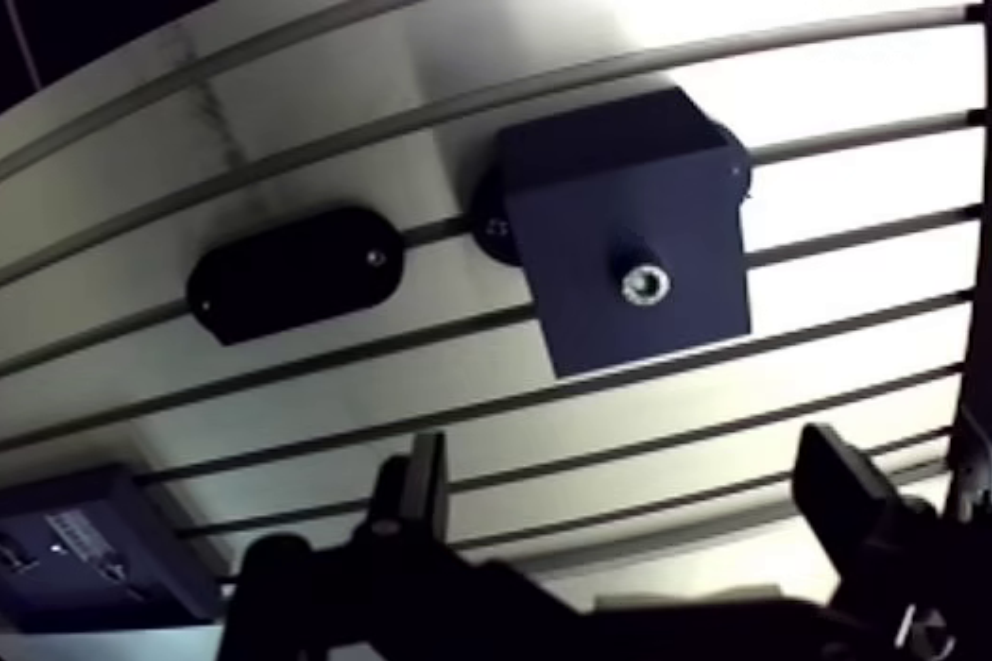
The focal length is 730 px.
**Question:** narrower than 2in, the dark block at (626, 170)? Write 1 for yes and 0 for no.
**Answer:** 0

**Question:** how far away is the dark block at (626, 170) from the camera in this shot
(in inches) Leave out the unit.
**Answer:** 8.5

